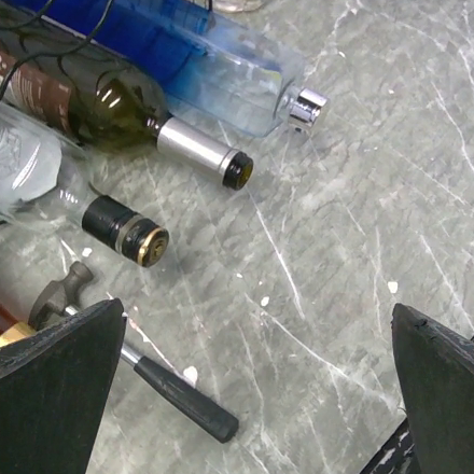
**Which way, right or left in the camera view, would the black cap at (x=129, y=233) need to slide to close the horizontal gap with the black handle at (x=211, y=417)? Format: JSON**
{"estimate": "right"}

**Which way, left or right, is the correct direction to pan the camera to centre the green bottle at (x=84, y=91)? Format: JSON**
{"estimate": "left"}

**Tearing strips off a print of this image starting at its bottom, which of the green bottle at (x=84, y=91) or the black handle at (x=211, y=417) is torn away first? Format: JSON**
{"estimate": "the black handle"}

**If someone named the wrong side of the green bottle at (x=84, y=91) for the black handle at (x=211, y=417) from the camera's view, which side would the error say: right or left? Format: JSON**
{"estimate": "left"}

